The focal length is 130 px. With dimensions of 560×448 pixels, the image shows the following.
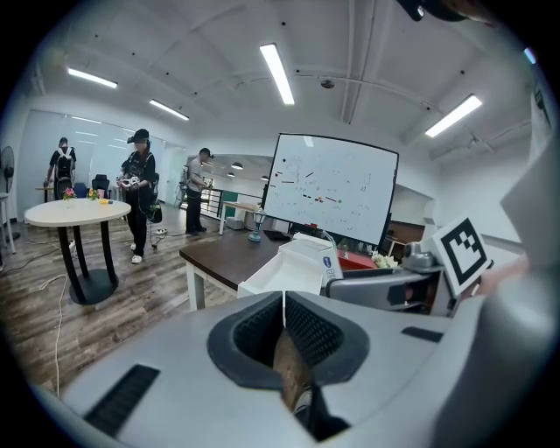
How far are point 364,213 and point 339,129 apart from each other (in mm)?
2885

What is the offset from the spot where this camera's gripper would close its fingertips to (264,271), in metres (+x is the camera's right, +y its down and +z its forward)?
(-0.057, 0.084, 0.255)

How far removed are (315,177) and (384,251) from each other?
4.450 metres

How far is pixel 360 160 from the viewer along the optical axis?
1.017 metres

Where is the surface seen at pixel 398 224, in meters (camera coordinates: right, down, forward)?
(3.820, 0.014, 3.488)

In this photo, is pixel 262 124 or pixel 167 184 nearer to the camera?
pixel 262 124

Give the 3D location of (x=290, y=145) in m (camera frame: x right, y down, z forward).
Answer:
(0.085, -0.787, 1.209)

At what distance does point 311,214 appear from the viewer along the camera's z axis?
1.204 m

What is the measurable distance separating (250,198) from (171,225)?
2.194 metres

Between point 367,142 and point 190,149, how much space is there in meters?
5.676

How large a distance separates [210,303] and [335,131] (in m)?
4.009

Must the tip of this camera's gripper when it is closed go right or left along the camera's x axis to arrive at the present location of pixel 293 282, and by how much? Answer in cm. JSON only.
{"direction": "right", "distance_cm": 3.1}

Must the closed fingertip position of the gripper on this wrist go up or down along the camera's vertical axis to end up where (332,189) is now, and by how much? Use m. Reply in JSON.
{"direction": "up", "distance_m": 0.366}

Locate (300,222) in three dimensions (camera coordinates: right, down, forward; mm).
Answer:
(180, -13, 1242)

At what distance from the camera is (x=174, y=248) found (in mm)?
1690

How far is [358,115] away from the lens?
2.277 metres

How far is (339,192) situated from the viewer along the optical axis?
1110 mm

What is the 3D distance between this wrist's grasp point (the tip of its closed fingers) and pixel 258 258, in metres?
0.456

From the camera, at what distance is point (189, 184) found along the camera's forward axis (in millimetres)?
2183

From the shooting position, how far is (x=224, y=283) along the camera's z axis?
0.360 m

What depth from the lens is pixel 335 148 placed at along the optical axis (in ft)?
3.532

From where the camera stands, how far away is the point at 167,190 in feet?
13.706

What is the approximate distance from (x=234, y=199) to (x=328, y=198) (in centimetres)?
309.4

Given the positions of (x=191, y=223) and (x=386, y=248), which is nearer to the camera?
(x=191, y=223)

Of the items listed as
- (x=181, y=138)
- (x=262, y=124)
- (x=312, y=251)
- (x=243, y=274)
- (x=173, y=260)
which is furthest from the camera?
(x=181, y=138)

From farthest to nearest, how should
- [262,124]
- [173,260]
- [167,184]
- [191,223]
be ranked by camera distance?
[167,184] > [262,124] > [191,223] > [173,260]

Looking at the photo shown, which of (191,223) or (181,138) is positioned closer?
(191,223)
